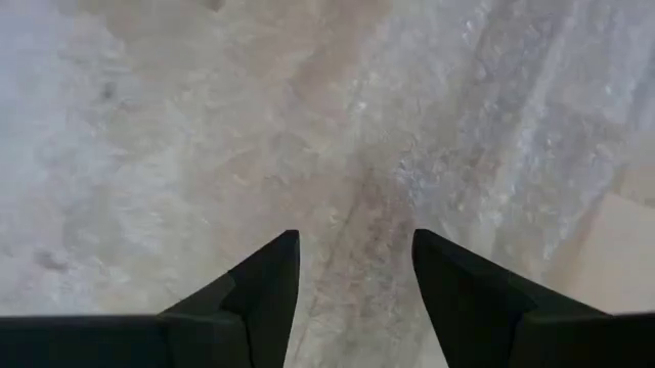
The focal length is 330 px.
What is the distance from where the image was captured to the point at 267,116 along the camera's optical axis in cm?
17.8

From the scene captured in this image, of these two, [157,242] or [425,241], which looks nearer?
[425,241]

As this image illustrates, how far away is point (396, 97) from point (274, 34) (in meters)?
0.07

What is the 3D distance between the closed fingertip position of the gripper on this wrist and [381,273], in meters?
0.08

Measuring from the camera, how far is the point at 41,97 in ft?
0.57

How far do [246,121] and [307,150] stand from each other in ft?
0.12

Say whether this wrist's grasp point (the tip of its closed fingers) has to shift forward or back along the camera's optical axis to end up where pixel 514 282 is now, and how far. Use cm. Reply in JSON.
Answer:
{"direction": "back", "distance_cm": 4.1}

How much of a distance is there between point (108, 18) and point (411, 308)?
0.742ft

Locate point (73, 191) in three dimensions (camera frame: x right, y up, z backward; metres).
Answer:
(-0.138, -0.002, -0.176)

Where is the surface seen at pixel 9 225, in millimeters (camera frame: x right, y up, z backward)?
(-172, -20, -176)

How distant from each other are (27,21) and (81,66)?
0.04 meters

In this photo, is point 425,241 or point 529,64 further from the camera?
point 529,64

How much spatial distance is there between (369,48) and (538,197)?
0.406 feet

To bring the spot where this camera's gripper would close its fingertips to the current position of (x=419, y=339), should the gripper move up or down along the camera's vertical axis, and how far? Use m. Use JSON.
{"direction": "down", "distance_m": 0.064}

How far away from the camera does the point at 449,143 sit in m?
0.18

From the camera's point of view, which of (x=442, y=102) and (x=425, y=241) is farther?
(x=442, y=102)

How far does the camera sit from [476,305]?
0.07 meters

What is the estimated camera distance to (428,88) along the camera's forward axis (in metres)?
0.18

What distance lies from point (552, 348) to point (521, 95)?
0.17 m

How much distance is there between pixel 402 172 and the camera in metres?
0.18

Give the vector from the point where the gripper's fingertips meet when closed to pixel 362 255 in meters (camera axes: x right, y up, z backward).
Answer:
(0.008, -0.017, -0.071)

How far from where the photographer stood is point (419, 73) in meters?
0.18

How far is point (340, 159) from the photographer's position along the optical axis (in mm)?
179

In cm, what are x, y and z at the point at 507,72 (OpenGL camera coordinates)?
(9.7, 6.4, -18.0)

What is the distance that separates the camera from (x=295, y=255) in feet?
0.30
